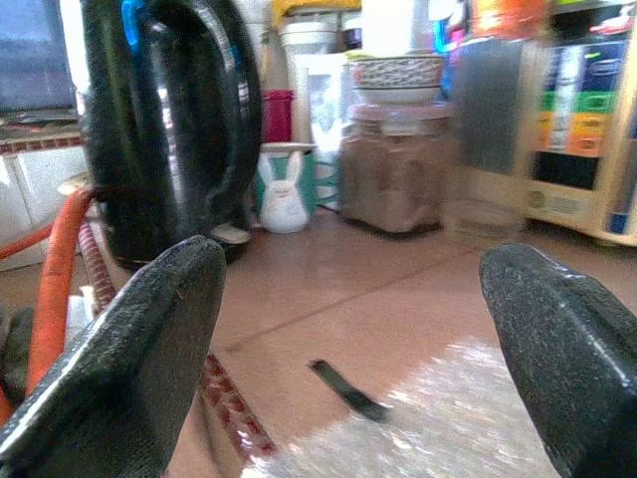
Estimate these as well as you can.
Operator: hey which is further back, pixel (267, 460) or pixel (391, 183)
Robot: pixel (391, 183)
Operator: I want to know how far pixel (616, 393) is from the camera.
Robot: 5.7 centimeters
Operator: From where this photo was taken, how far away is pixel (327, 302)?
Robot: 34.7 centimeters
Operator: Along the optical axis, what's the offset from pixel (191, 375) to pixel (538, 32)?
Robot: 29.3 centimeters
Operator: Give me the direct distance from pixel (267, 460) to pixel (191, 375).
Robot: 13.4 centimeters
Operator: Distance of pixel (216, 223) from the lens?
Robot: 38.9 centimeters
